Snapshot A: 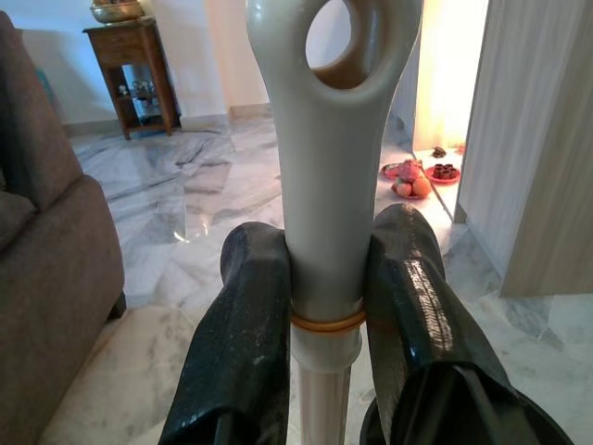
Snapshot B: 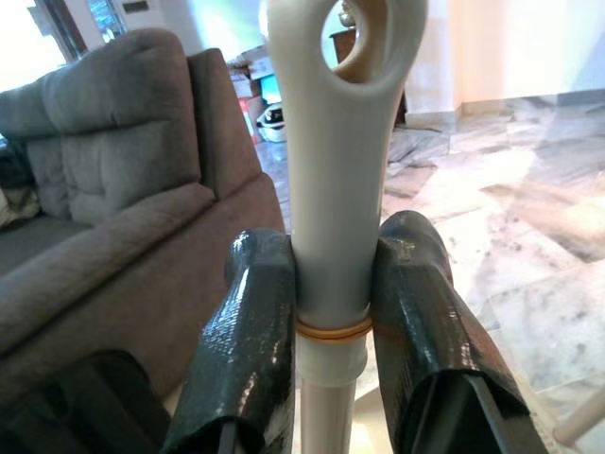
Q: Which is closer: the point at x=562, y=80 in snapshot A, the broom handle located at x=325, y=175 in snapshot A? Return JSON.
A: {"result": "broom handle located at x=325, y=175 in snapshot A"}
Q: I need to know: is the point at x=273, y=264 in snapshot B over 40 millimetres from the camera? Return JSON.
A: {"result": true}
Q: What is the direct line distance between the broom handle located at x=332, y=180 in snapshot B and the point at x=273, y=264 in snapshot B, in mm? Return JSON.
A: {"result_mm": 21}
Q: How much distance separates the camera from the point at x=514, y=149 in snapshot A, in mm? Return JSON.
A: {"result_mm": 953}
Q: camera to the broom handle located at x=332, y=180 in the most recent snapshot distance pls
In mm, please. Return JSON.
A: {"result_mm": 73}
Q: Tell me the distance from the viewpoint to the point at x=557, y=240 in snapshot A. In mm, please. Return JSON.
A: {"result_mm": 964}
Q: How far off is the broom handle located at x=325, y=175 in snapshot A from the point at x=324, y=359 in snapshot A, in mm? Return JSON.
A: {"result_mm": 58}
